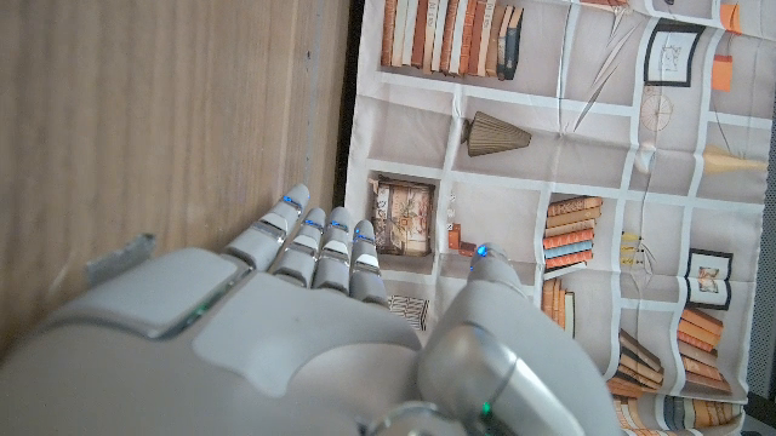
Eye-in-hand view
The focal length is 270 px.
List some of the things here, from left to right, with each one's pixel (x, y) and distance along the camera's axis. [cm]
1. gray tape piece: [138, 251]; 8.5 cm
2. bookshelf print fabric: [616, 153]; 52.5 cm

